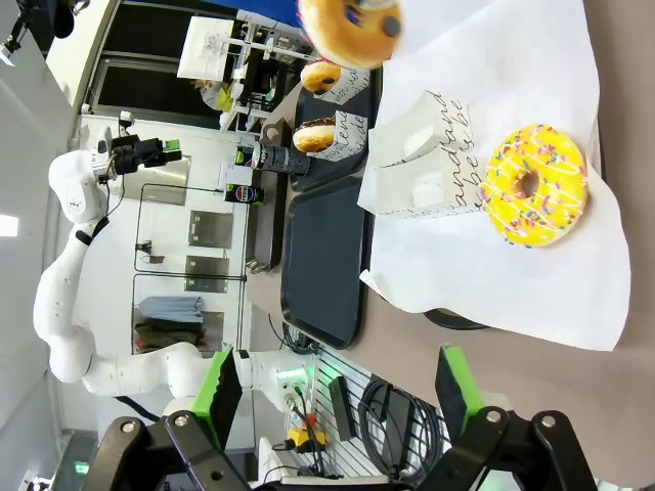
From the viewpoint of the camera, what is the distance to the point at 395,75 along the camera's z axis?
432 millimetres

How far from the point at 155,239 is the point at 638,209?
4066 millimetres

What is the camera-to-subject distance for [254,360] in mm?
1064

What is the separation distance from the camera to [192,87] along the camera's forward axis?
12.513ft

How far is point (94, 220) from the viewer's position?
2.580 feet

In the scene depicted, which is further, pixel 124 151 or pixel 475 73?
pixel 124 151

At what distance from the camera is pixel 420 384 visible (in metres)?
0.394

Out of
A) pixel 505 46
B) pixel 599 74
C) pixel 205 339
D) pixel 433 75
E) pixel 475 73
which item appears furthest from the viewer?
pixel 205 339

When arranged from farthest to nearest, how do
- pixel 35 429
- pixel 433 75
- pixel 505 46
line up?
1. pixel 35 429
2. pixel 433 75
3. pixel 505 46

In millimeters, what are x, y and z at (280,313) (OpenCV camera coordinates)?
(-108, 139, 835)

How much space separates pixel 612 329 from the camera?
0.190 metres

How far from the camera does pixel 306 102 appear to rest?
79.3 cm

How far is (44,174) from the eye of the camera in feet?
9.140

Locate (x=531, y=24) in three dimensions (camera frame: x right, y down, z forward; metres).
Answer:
(0.186, -0.209, 0.256)

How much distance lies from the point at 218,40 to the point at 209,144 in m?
1.453

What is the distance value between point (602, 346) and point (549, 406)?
3.03 inches

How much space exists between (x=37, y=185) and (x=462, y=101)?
3.728 metres

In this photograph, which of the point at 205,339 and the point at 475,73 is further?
the point at 205,339

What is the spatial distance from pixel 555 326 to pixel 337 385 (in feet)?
2.271

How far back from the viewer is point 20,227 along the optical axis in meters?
2.459

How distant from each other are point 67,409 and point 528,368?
14.581ft

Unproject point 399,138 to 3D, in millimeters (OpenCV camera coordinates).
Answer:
(76, -121, 375)

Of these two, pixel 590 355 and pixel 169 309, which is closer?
pixel 590 355
